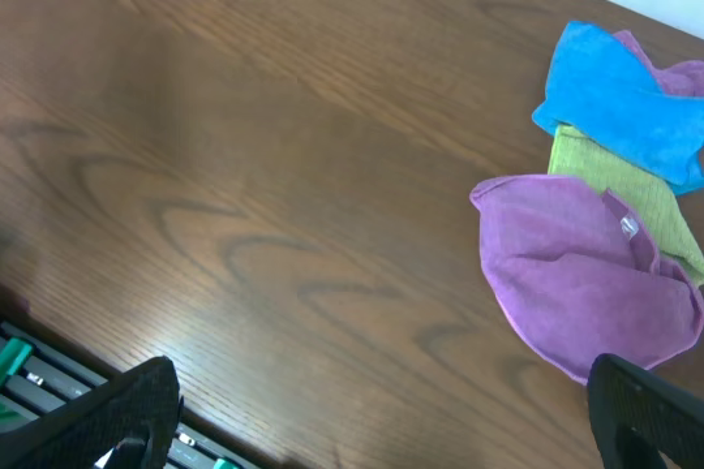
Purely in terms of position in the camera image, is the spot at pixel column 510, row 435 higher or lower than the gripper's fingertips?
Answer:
Lower
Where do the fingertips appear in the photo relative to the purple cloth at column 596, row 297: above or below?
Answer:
Below
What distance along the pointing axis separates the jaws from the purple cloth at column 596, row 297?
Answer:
29.8cm
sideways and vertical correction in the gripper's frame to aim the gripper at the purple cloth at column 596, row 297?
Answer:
Right by 22.5cm; down by 17.1cm
